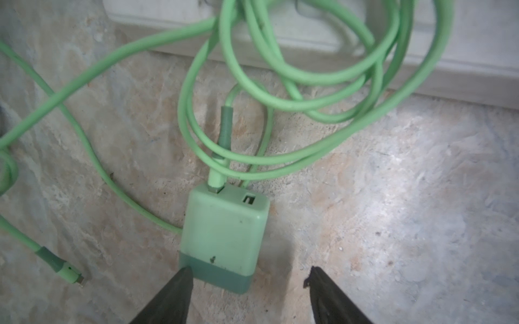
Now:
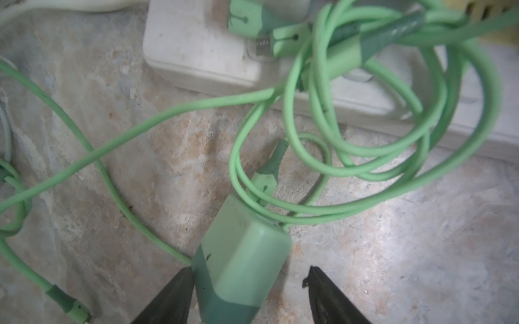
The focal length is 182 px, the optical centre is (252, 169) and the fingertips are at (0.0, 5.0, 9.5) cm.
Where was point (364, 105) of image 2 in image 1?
[321, 43]
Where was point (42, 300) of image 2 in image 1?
[38, 266]
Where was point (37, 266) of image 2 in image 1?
[31, 234]
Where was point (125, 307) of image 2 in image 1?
[112, 271]
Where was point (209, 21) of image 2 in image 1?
out of view
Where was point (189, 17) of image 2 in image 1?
out of view
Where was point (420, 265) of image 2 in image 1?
[395, 220]
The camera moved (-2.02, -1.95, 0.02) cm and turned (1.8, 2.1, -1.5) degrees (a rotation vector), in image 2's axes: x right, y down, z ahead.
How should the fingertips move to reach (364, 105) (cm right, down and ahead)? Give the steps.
Same point in image 1: (321, 43)
Lens distortion: small
Without the rotation = (321, 43) rotated by (-1.8, -2.1, 1.5) degrees = (315, 55)
Disparity in y = 55 - 105 = -50 px
Pixels from centre = 55 - 169 = -114 px
Depth = (focal length * move down - pixels from centre * move ahead) / disparity = (182 * (-1.95) - (-114) * 0.02) / (-50) = (-354.9 - (-2.28)) / (-50) = -352.62 / (-50) = 7.1 cm
Right of the camera ≈ 4.4 cm
Down from the camera ≈ -2.3 cm
From the fingertips = (right, down, depth) - fingertips = (4.4, -2.3, 7.1) - (0.0, 5.0, 9.5) = (4.4, -7.3, -2.4) cm
Between the fingers? no
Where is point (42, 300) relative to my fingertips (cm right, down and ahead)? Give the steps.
Same point in image 1: (38, 266)
Lens distortion: small
Without the rotation = (38, 266) rotated by (-1.8, -2.1, 1.5) degrees = (15, 272)
Disparity in y = 272 - 300 = -28 px
Pixels from centre = 272 - 169 = 103 px
Depth = (focal length * move down - pixels from centre * move ahead) / disparity = (182 * (-1.95) - 103 * 0.02) / (-28) = (-354.9 - 2.06) / (-28) = -356.96 / (-28) = 12.7 cm
Right of the camera ≈ -14.8 cm
Down from the camera ≈ 8.6 cm
From the fingertips = (right, down, depth) - fingertips = (-14.8, 8.6, 12.7) - (0.0, 5.0, 9.5) = (-14.8, 3.6, 3.2) cm
Between the fingers? no
